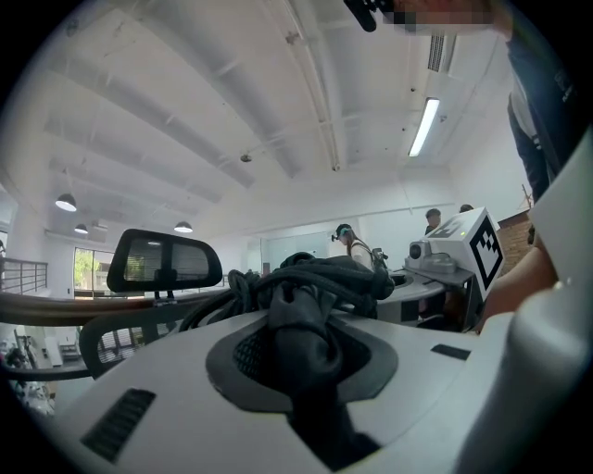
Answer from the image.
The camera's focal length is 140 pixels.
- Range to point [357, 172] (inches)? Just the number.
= 123.1
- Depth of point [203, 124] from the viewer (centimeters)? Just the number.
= 193.2
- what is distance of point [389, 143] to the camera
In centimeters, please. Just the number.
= 238.4
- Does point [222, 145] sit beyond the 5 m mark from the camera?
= No.
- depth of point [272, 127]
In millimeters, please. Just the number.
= 2273
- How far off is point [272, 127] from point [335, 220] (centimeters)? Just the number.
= 250.4
